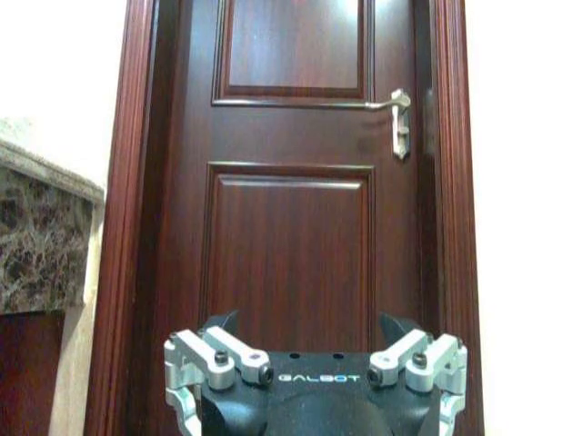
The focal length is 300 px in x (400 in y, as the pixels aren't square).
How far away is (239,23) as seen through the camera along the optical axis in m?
0.833

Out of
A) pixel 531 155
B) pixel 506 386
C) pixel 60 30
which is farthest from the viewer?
pixel 60 30

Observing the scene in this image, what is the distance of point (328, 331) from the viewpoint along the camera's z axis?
72.7 cm

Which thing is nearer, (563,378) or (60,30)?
(563,378)

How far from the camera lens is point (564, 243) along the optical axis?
646 millimetres

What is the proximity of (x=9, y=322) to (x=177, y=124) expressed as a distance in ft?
1.551

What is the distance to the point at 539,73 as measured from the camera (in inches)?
27.41

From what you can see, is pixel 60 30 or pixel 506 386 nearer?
pixel 506 386

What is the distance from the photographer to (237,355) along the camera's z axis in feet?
0.449

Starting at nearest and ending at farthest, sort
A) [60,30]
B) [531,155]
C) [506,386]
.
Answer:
[506,386] → [531,155] → [60,30]

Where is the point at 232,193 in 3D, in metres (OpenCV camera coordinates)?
(-0.172, -0.057, 0.772)

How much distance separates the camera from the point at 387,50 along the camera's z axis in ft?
2.668

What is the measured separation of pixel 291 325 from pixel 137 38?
65.5 centimetres

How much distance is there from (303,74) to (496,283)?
1.988 feet

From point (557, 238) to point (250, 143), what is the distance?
737 millimetres

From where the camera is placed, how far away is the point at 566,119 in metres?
0.681

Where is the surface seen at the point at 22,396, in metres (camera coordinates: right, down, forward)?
(-0.525, 0.249, 0.553)

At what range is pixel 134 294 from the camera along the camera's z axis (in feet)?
2.150

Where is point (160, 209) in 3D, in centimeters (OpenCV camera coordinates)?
(-35.1, -2.4, 74.7)

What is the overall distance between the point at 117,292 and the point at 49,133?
33.4 cm

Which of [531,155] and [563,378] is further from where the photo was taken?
[531,155]

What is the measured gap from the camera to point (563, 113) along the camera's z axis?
0.683m
